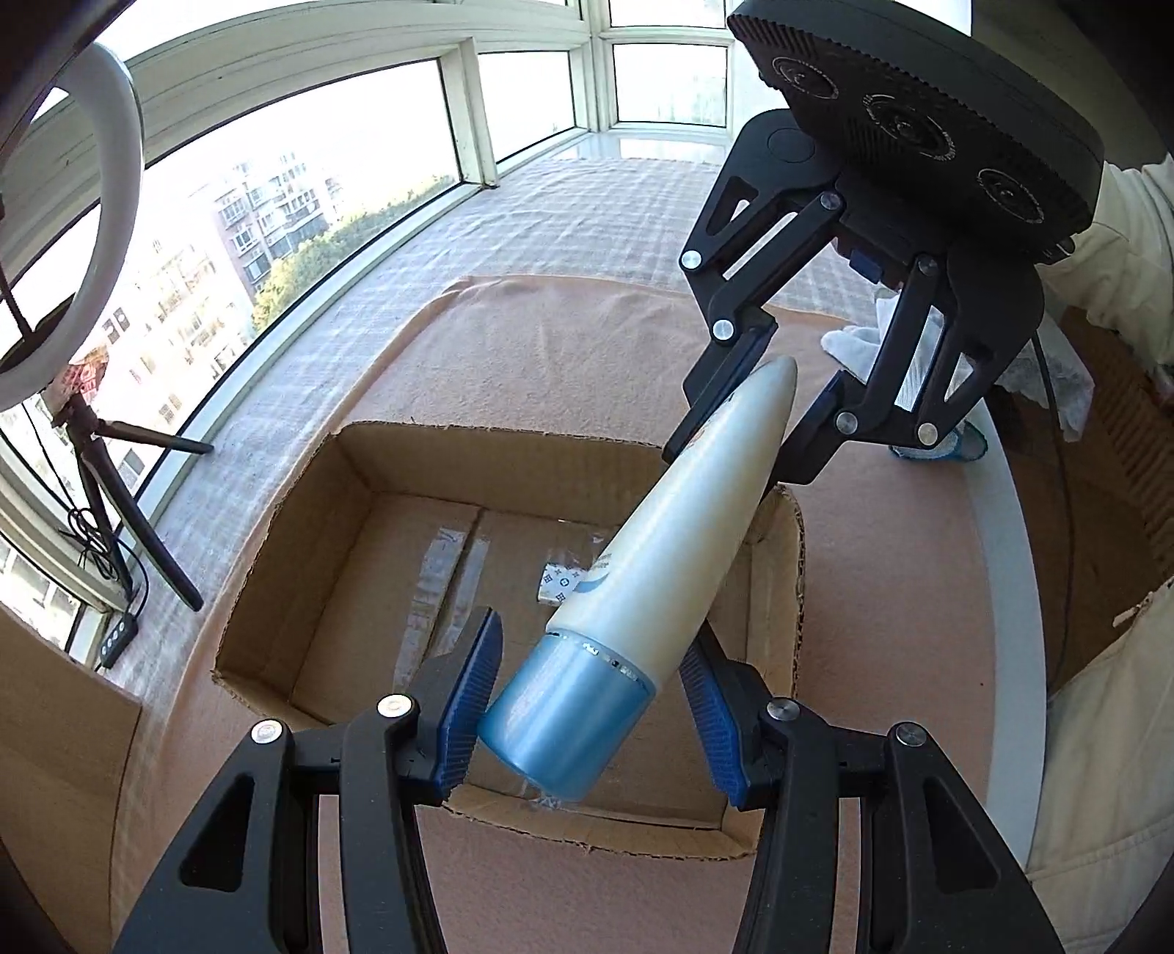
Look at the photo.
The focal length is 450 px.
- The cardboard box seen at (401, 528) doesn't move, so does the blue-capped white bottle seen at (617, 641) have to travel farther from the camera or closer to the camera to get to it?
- Farther.
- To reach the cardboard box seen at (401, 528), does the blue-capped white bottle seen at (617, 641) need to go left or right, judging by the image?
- Left.
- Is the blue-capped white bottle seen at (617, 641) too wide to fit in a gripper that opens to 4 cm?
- No.
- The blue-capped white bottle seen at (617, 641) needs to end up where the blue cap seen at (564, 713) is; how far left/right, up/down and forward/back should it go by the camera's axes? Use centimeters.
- 1.0 cm left / 1.1 cm down / 0.7 cm back.
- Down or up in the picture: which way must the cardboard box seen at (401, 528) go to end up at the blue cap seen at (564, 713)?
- Down.
